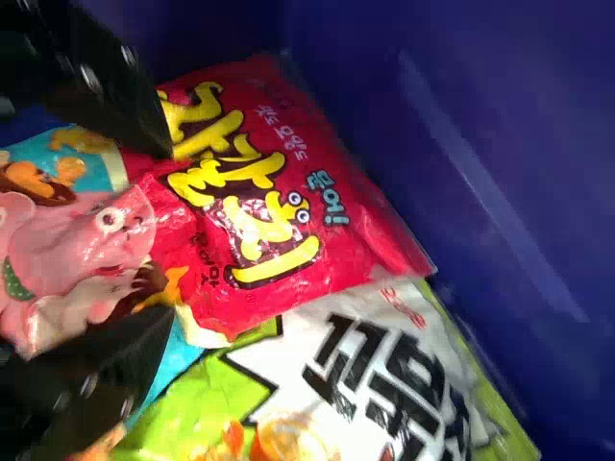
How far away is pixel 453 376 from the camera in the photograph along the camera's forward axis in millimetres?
222

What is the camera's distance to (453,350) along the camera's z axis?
0.230 metres

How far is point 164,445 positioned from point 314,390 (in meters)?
0.079

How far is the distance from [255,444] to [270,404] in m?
0.019

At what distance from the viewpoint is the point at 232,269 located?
18.8 cm

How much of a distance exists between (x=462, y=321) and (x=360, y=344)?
8.4cm

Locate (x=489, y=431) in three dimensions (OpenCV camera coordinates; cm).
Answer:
(10.4, 12.0, 22.0)

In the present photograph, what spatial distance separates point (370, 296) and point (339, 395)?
0.197 ft

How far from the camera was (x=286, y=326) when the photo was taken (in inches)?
8.50

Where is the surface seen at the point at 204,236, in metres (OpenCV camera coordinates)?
(-0.053, 0.004, 0.188)

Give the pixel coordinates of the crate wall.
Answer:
(460, 116)

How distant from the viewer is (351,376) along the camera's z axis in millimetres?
201

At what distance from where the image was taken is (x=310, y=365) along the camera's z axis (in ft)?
0.672

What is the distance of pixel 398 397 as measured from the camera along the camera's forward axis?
0.659 ft

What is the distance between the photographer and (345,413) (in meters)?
0.192

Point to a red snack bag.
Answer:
(280,191)
